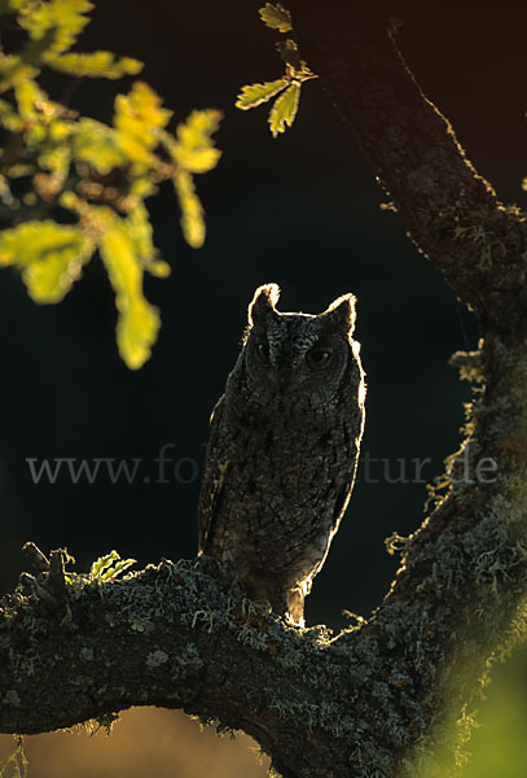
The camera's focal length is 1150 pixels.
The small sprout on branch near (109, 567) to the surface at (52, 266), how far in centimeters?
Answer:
29.0
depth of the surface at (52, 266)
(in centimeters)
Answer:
39.6
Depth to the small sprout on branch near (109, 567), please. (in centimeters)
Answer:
64.9
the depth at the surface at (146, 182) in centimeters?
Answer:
40.8
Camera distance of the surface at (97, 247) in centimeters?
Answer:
40.0
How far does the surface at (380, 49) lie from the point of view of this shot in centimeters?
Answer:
67.7
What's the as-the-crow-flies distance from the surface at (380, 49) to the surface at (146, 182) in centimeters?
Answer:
31.7
